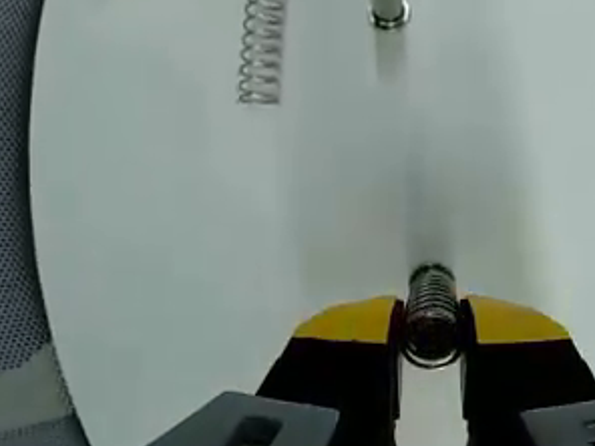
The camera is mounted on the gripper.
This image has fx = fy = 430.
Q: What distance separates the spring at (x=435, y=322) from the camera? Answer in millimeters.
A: The spring at (x=435, y=322) sits about 111 mm away.
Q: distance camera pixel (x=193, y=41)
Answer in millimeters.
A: Approximately 168 mm.
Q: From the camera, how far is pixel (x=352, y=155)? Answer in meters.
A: It's roughly 0.151 m from the lens.
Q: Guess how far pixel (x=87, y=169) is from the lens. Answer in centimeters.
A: Looks like 18.8 cm.
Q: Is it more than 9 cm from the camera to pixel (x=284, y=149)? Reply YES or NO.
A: YES
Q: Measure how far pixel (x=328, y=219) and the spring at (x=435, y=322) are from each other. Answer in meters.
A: Estimated: 0.059 m.
